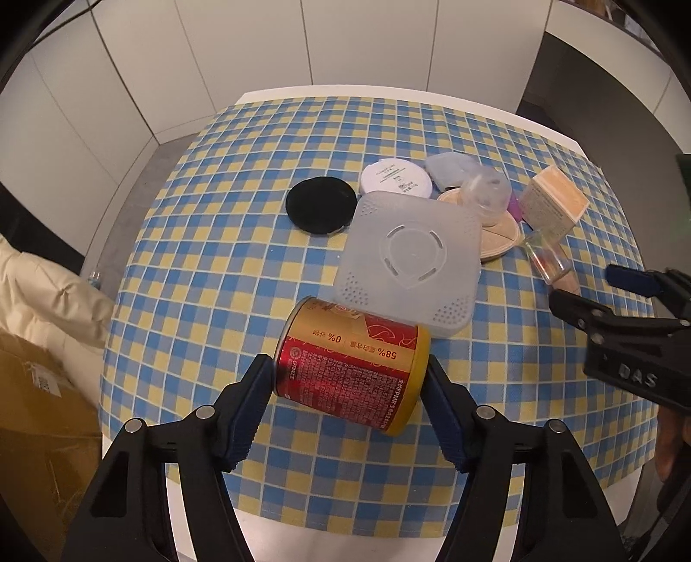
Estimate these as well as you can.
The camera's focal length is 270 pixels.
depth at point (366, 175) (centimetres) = 19
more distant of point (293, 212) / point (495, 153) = point (495, 153)
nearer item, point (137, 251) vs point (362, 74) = point (137, 251)
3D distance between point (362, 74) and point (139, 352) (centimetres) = 113
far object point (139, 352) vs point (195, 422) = point (139, 352)
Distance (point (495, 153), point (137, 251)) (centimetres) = 38
